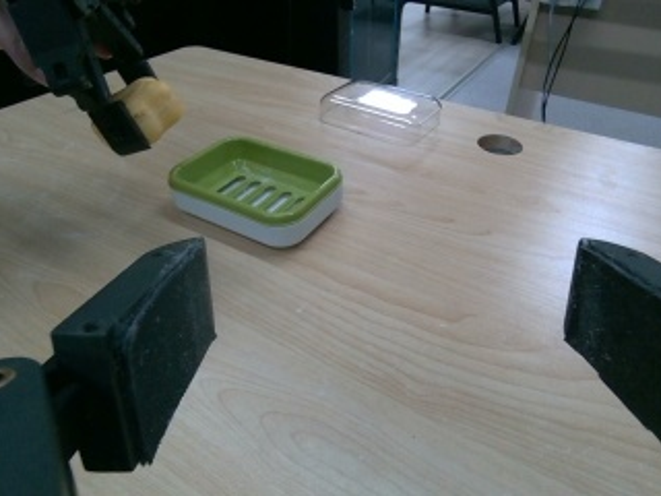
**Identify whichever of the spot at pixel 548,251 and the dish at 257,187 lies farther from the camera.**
the dish at 257,187

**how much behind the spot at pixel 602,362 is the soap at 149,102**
~24.8 centimetres

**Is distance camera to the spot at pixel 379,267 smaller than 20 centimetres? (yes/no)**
no

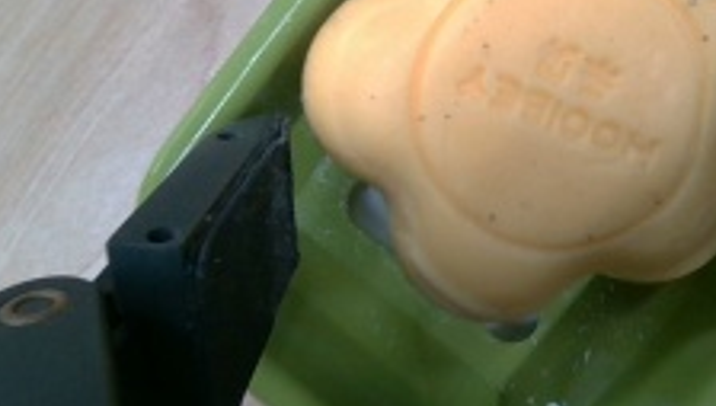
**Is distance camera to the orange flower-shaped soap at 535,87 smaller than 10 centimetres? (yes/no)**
yes

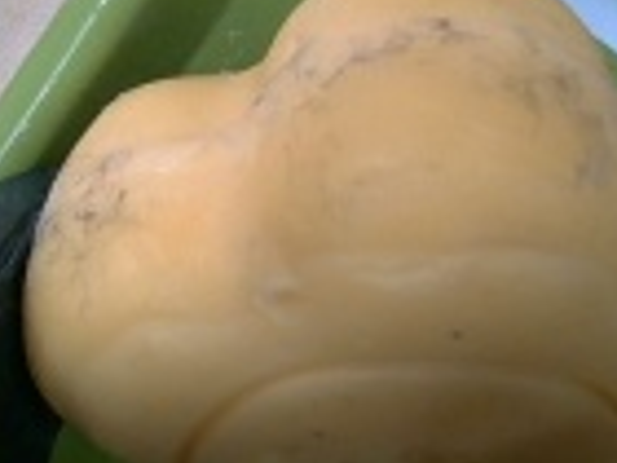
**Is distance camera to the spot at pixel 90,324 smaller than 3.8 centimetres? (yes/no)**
no

